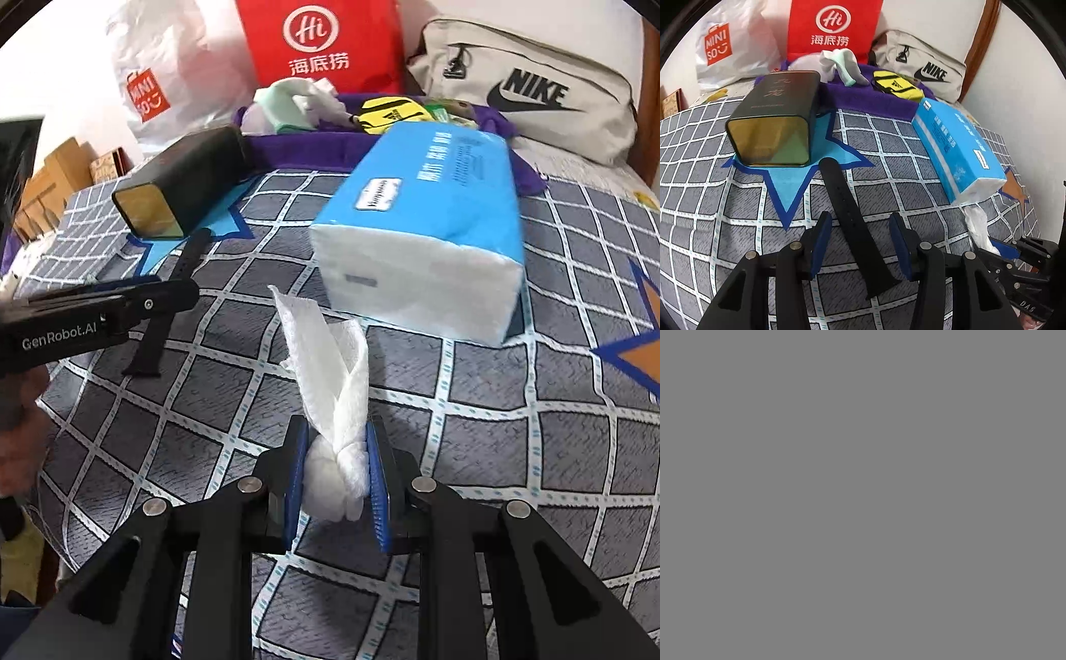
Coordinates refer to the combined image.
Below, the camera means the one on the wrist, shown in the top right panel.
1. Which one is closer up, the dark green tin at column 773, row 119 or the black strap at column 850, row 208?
the dark green tin
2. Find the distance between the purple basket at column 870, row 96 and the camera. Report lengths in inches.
8.3in
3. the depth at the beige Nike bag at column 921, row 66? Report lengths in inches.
13.4in
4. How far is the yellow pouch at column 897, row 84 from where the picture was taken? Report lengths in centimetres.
26.0cm
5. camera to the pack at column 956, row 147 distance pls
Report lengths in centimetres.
14.7cm
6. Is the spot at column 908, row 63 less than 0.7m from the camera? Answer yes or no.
yes
